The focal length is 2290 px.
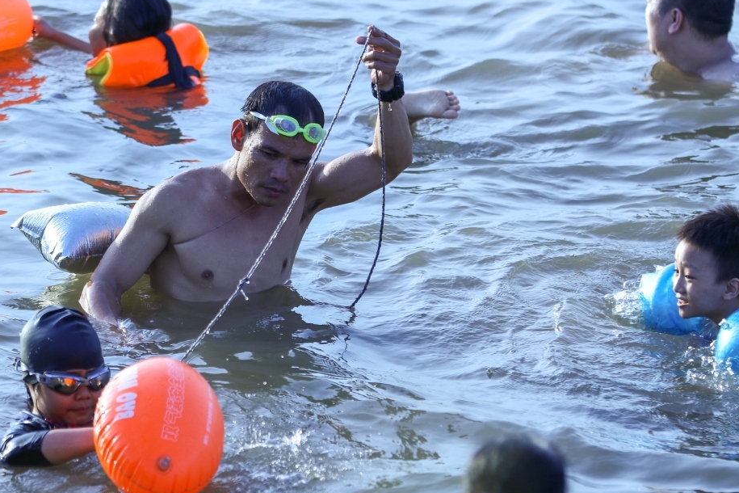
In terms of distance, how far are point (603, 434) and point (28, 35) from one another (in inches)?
453

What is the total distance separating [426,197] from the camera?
50.5 ft

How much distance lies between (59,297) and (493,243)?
9.89ft

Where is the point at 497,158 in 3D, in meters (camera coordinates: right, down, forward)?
(0.94, -0.65, 16.79)

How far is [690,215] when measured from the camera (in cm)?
1443

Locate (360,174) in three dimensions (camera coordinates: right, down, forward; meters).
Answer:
(-0.04, -0.35, 11.17)

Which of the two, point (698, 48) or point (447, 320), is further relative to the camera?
point (698, 48)

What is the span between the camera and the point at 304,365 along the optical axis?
10.6 metres

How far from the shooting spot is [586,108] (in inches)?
729

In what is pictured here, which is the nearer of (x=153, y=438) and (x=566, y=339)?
(x=153, y=438)

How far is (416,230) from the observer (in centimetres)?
1438

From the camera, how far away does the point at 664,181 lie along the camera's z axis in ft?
51.8

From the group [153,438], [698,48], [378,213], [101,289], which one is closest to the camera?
[153,438]

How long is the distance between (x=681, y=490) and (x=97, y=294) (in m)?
3.27

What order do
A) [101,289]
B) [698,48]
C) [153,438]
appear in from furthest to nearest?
[698,48]
[101,289]
[153,438]

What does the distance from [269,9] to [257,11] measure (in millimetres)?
185

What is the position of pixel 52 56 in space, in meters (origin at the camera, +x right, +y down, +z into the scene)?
(-2.76, -1.65, 19.90)

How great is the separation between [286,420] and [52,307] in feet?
3.64

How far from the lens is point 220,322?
11299mm

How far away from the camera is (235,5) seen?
23072 mm

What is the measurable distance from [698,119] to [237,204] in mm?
7571

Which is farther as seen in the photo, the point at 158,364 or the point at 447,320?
the point at 447,320

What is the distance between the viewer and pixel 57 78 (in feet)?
62.0
